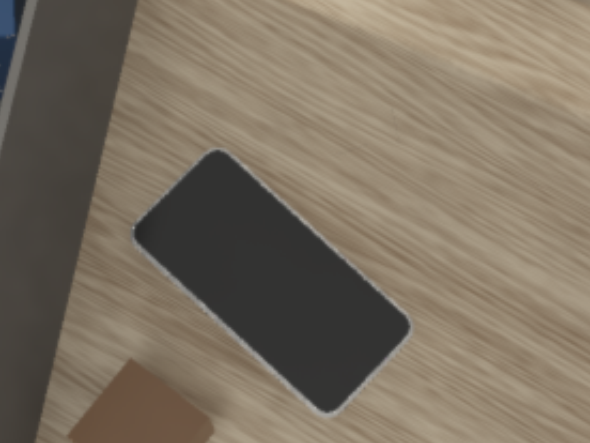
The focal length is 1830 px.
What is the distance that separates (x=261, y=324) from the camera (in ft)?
3.10

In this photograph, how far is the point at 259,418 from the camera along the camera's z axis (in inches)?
37.00

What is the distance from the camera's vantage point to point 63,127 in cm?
86.2

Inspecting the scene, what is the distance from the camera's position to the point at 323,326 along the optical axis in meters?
0.94

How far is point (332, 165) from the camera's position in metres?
0.97
